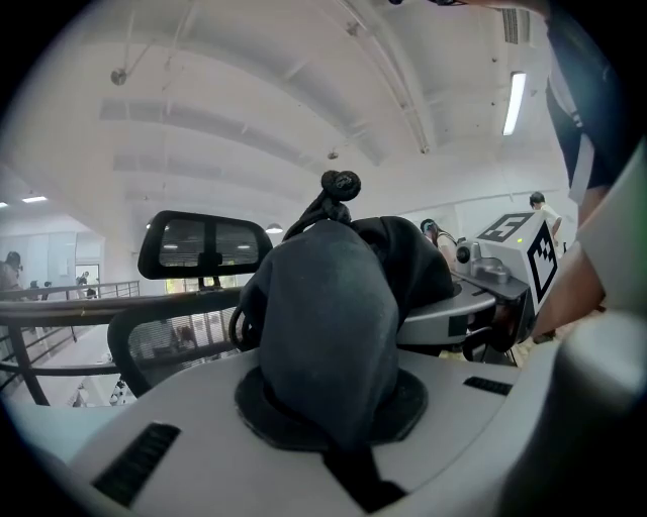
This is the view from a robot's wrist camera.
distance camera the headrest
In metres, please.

About 0.34 m.

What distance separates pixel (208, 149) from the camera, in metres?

About 2.31 m.

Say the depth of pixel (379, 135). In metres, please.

About 2.46 m.

